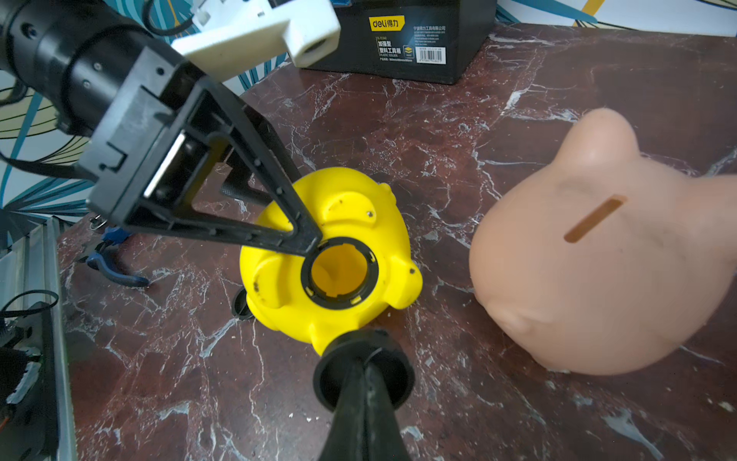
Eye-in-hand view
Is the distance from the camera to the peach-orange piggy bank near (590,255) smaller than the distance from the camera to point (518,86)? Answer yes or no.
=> Yes
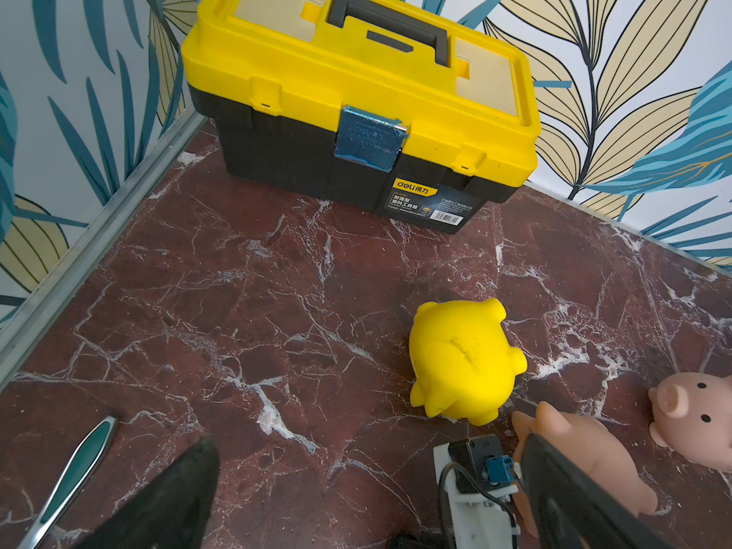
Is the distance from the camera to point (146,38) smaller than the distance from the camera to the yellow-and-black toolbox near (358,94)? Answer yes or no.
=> No
